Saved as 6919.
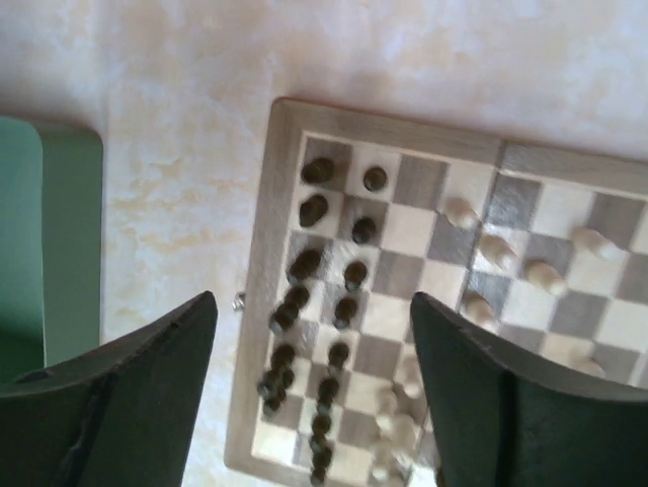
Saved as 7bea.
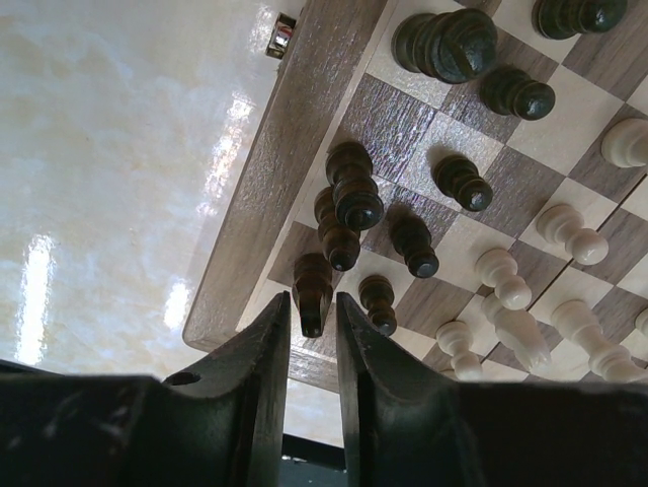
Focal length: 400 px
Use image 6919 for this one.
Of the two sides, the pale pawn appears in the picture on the right.
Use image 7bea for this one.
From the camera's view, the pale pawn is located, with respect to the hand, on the right.
